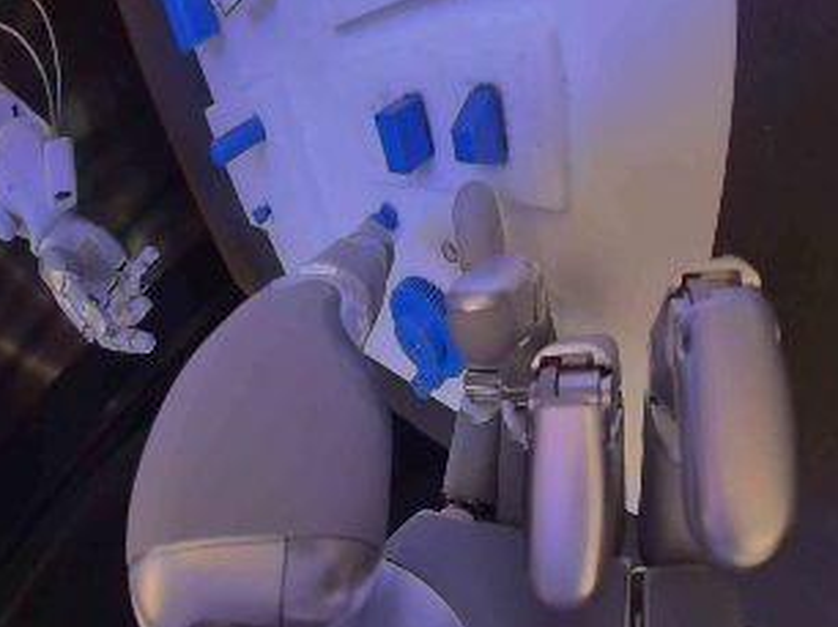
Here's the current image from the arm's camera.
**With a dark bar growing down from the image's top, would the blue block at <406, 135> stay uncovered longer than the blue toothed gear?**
no

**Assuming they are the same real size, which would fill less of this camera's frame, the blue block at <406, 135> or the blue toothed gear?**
the blue toothed gear

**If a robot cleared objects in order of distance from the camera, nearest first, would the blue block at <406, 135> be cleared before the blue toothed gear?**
yes

